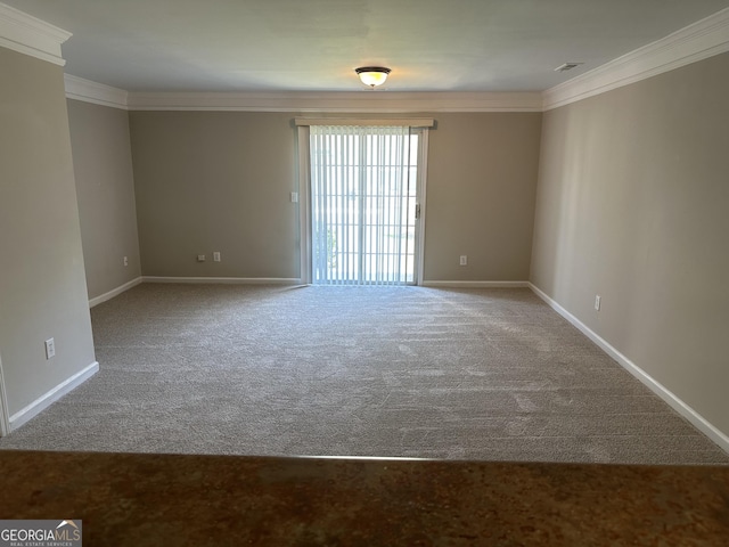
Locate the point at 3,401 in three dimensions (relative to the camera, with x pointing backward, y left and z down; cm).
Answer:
(-271, 202, 72)

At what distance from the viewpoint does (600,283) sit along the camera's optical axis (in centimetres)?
413

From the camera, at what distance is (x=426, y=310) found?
5.10 m

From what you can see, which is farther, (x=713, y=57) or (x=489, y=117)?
(x=489, y=117)

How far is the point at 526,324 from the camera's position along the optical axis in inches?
185

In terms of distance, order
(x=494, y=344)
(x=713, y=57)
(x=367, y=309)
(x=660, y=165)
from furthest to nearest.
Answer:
(x=367, y=309) → (x=494, y=344) → (x=660, y=165) → (x=713, y=57)

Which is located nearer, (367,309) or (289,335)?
(289,335)

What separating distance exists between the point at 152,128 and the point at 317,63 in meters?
2.87

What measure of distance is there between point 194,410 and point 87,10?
7.68ft

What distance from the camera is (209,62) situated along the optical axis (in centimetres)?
384

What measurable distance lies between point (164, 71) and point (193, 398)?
2869mm

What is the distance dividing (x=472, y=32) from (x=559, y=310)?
3.11 metres

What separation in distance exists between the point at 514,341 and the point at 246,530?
158 inches

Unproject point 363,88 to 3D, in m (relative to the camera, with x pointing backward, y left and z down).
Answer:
(-5.12, 0.01, -1.97)

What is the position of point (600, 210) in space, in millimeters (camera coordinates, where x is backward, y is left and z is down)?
(-4133, -2026, -542)

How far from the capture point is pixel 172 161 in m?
5.83

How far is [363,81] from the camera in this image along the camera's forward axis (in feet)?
13.5

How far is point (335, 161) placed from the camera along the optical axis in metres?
5.77

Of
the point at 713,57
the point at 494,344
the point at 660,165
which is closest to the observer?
the point at 713,57

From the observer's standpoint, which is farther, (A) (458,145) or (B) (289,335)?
(A) (458,145)

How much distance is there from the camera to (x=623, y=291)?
374 centimetres

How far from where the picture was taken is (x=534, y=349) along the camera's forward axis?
4.05 metres

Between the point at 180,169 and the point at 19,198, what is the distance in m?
3.17
